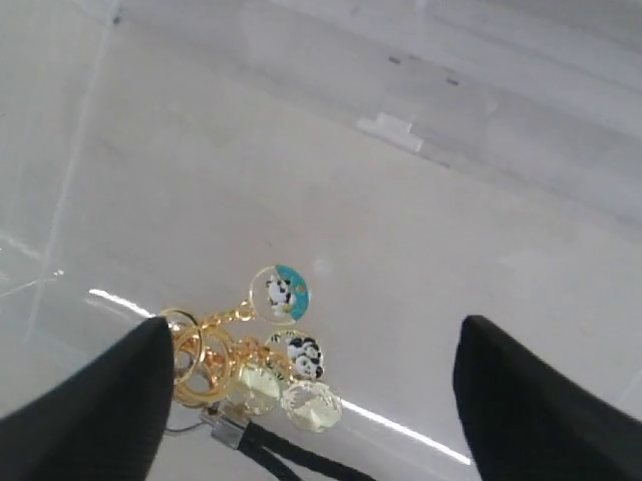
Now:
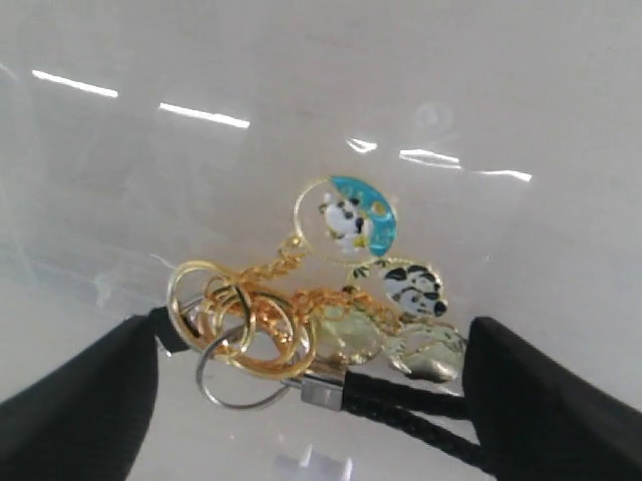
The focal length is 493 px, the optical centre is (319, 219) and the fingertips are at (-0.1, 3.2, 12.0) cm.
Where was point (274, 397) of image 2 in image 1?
[191, 428]
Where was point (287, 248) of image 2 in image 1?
[239, 307]
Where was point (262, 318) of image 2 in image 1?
[207, 358]
